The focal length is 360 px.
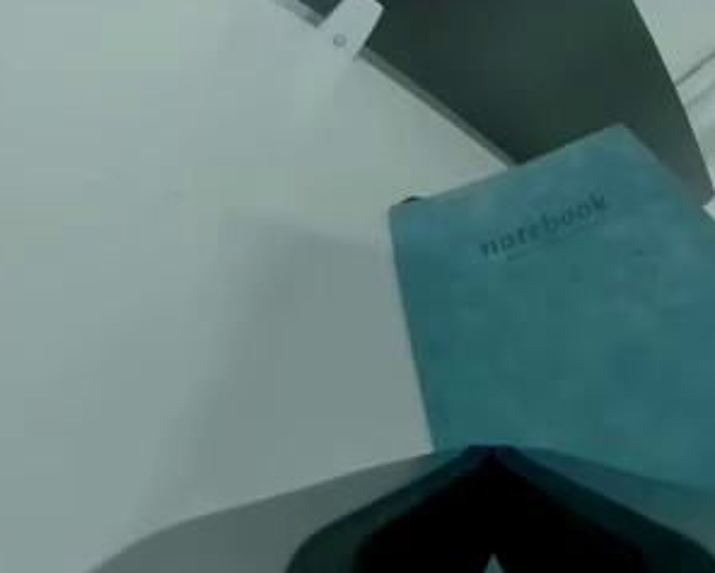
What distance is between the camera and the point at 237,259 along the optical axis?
152mm

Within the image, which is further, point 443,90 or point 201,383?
point 443,90

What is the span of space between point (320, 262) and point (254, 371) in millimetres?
63

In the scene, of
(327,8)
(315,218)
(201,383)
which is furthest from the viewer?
(327,8)

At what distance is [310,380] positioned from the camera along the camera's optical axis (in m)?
0.140

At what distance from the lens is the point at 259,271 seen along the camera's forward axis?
15.5cm

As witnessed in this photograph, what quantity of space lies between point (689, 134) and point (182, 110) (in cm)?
64.8

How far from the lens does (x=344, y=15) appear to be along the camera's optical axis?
302 mm

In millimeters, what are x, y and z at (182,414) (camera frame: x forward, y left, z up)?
(110, 54, -37)

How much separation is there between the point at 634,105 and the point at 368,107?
1.216 feet

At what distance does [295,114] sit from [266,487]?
20.9 cm

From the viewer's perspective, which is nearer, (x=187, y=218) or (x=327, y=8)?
(x=187, y=218)

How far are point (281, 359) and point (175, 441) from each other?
0.153 ft

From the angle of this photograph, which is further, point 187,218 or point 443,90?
point 443,90

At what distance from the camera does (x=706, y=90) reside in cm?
37.9

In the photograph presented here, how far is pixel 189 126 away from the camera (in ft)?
0.570

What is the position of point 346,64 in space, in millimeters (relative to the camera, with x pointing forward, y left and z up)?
(330, 21, 212)

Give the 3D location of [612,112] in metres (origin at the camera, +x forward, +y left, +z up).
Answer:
(0.375, -0.325, 0.241)

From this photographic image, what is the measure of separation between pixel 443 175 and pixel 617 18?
0.282 m

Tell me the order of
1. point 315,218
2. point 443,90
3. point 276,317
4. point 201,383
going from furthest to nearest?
point 443,90
point 315,218
point 276,317
point 201,383

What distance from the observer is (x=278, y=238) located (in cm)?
17.0

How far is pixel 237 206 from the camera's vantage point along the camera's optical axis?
0.167 metres

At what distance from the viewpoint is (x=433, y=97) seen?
1.284 ft
